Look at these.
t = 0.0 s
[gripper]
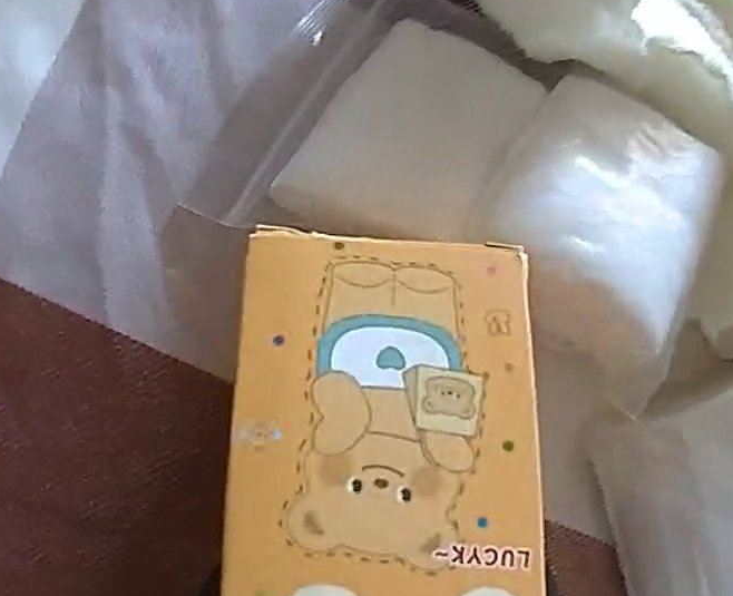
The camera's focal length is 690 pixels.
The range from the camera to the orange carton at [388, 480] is 92 mm.
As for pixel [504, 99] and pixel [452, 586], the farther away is pixel [504, 99].
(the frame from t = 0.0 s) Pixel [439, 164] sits 145 mm from the camera.
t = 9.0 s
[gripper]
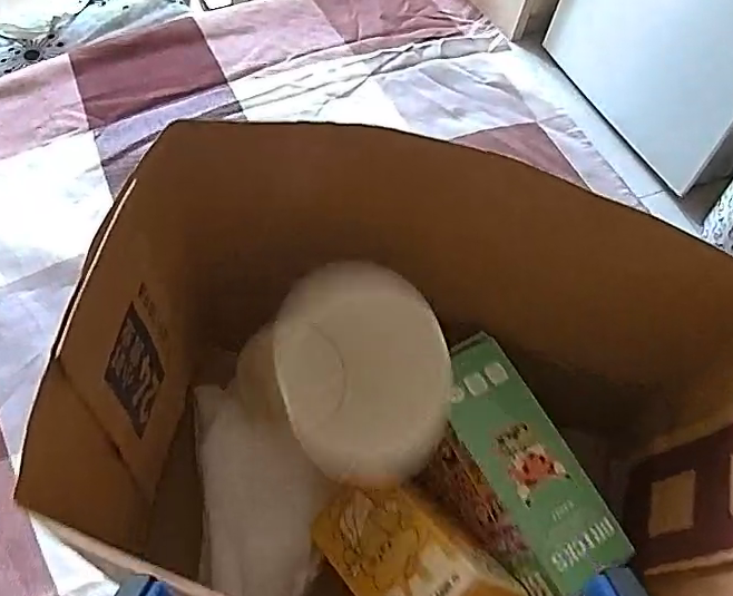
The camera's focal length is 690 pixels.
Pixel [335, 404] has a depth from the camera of 237 mm.
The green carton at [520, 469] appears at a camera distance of 265 mm.
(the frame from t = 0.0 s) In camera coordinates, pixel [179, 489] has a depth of 144 mm.
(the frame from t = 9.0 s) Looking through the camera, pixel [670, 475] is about 258 mm away.
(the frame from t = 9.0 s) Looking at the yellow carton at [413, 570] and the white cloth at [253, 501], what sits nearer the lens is the yellow carton.
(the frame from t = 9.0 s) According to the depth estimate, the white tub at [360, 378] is 242 mm from the camera.
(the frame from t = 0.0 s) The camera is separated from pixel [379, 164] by 146 mm.
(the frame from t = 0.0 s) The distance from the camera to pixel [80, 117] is 157 mm.
